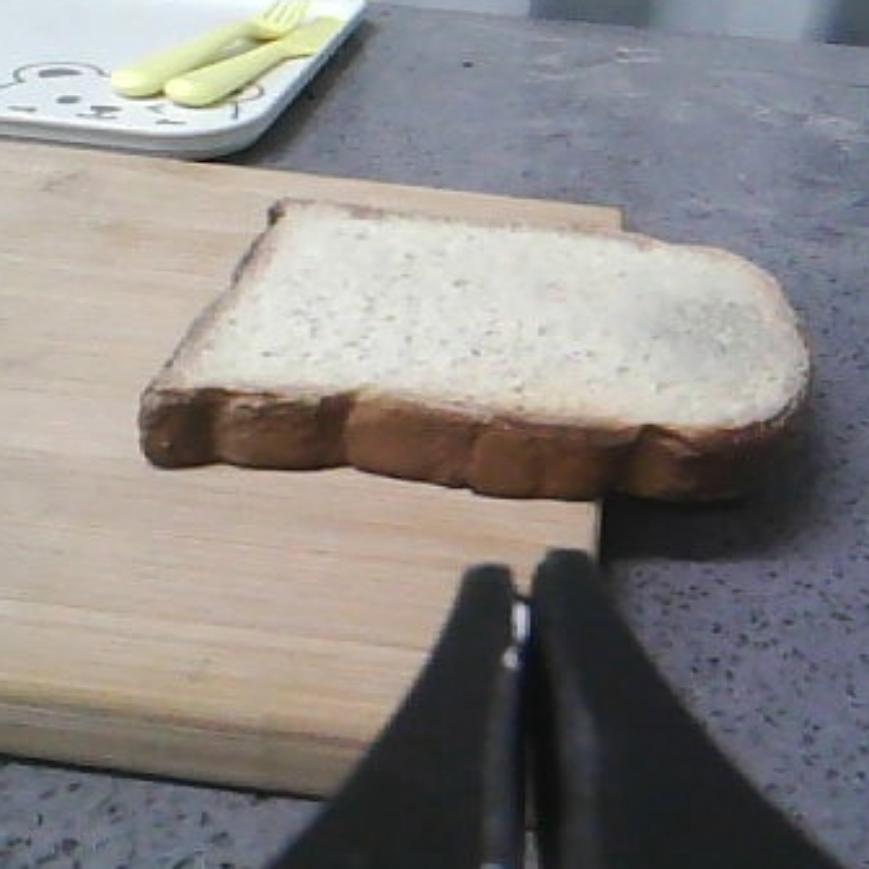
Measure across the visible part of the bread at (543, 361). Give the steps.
Physical size ≈ 13.3 cm
Endpoints: (189, 329), (804, 386)
Size in the image = √((804 - 189)² + (386 - 329)²) = 618 px
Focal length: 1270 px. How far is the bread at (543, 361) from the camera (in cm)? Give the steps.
Distance = focal length × physical size / size in the image = 1270 × 13.3 / 618 = 27.3 cm
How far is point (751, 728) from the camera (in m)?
0.226
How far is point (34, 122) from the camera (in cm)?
45.0
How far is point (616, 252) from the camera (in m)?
0.331
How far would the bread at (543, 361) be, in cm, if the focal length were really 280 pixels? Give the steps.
Distance = focal length × physical size / size in the image = 280 × 13.3 / 618 = 6.0 cm
